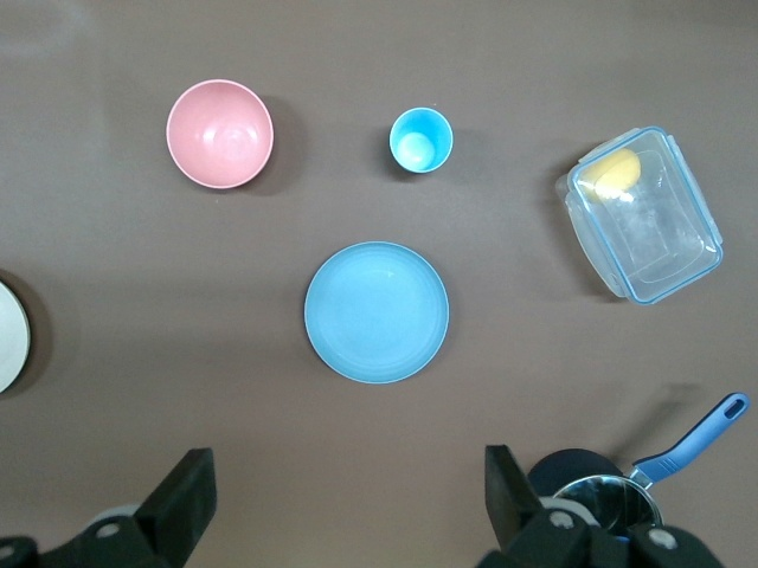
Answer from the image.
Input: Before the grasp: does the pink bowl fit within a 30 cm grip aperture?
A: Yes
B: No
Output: A
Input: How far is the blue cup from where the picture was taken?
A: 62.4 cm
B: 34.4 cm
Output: A
